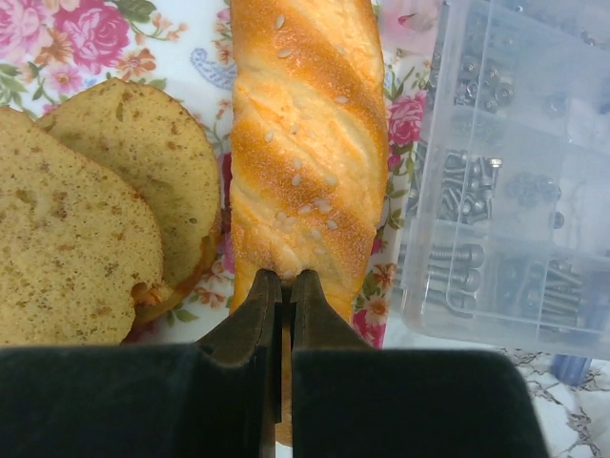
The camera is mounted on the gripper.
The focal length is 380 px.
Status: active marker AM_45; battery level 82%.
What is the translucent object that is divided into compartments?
It is a plastic organiser box holding screws and other small metal hardware.
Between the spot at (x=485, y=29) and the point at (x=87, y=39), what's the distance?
Straight line: 186 millimetres.
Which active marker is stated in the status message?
AM_45
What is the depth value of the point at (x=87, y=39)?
Somewhere near 163 millimetres.
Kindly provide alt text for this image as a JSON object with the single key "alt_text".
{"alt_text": "A robotic gripper over a twisted bread roll on a floral surface, beside round slices of a baked food and a clear box of metal hardware."}
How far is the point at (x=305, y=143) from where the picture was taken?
It's about 130 millimetres away.
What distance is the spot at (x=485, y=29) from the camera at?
Depth: 182 millimetres.
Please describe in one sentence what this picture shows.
A dark gripper is positioned at a long, seeded bread roll lying on a floral surface, with round slices of a bread-like food on the left and a clear compartment box of small metal hardware on the right.
